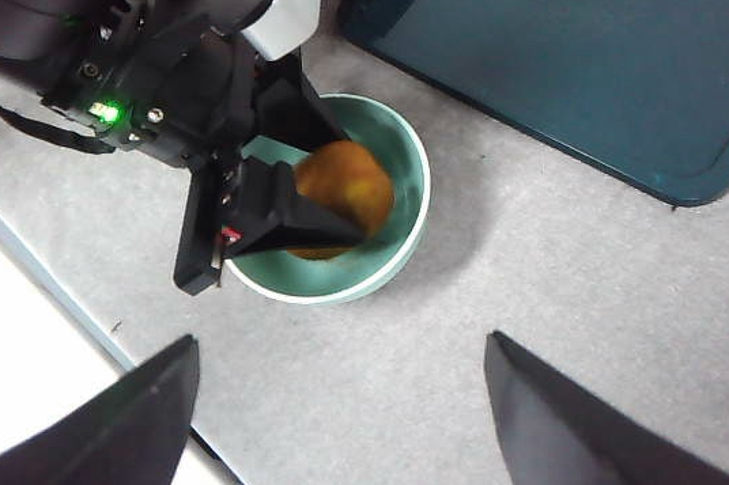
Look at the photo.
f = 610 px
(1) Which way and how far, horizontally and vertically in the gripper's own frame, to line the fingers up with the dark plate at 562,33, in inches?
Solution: 5.3 inches right, then 1.4 inches up.
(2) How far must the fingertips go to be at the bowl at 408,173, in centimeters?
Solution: 22.9 centimeters.
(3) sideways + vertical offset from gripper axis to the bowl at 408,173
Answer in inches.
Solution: 1.5 inches right, then 1.4 inches down.
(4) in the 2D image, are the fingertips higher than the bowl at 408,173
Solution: No.
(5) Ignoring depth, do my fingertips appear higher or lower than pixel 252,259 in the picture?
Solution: Lower.
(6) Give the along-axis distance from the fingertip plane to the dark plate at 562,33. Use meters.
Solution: 0.287 meters.
